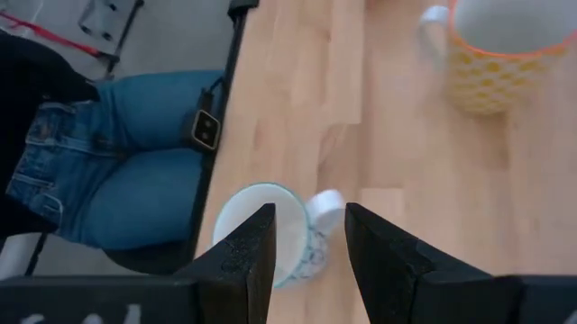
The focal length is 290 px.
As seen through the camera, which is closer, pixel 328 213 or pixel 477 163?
pixel 328 213

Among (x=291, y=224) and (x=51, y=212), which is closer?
(x=291, y=224)

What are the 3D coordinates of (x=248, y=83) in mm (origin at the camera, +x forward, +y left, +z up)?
(432, 56, 120)

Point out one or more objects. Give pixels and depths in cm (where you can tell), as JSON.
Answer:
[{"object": "yellow-dotted mug", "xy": [499, 49]}, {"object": "blue-patterned mug", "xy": [294, 227], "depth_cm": 21.6}]

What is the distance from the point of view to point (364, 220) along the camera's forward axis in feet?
0.29

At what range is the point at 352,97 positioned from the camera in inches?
13.99

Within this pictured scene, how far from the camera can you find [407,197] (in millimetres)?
292

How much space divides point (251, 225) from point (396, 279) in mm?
41

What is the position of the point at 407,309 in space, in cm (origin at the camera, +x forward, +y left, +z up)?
(6.3, -2.7, -3.2)

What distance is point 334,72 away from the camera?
1.241 ft

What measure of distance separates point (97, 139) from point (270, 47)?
374mm

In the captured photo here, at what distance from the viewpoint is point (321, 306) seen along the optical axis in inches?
11.33

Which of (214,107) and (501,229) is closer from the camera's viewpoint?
(501,229)

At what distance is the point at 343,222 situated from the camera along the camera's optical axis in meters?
0.31

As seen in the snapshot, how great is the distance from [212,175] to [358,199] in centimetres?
19.7

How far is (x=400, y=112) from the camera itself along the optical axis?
32.5cm

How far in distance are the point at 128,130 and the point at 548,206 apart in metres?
0.63

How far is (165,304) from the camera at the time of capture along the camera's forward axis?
0.04 meters
